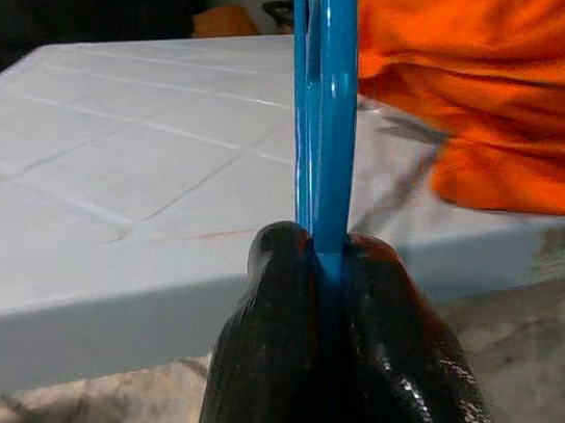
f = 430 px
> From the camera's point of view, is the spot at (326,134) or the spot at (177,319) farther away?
The spot at (177,319)
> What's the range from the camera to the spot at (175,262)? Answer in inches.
6.1 inches
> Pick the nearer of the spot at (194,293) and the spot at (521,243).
The spot at (194,293)
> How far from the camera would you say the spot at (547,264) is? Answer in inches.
7.8 inches
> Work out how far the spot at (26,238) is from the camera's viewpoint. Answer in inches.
6.6 inches
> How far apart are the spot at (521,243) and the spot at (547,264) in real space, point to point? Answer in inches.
1.0 inches
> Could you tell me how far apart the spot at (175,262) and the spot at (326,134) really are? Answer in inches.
3.9 inches
